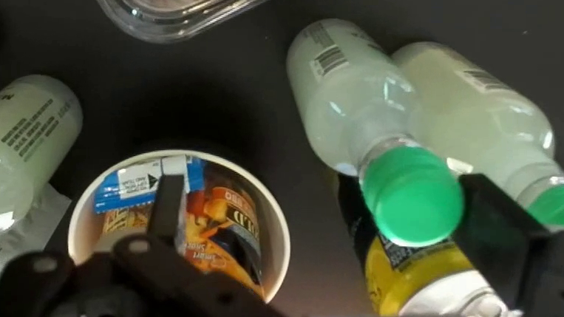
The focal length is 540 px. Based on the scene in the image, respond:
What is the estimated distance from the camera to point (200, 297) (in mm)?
92

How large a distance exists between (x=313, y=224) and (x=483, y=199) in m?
0.216

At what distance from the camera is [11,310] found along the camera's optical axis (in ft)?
0.302

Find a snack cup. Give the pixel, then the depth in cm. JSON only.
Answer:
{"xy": [274, 225], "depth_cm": 28.1}

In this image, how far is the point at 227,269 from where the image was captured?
239 millimetres

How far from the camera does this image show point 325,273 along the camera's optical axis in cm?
38.1

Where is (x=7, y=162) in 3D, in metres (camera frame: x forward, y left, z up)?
(0.221, 0.117, -0.002)

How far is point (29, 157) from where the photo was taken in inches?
9.32

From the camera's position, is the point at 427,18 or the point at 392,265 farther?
the point at 427,18

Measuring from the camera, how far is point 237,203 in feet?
0.872

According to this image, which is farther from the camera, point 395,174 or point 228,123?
point 228,123

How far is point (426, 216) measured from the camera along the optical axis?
16.0 centimetres

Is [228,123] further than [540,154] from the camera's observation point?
Yes

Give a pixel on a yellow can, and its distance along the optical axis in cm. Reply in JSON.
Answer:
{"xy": [418, 273], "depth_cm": 20.2}

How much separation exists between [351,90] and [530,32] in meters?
0.159

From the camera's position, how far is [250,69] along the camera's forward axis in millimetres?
313

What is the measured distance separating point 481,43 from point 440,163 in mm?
178

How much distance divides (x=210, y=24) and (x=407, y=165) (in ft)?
0.364

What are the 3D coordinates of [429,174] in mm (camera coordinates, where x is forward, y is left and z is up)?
(159, -41, -4)
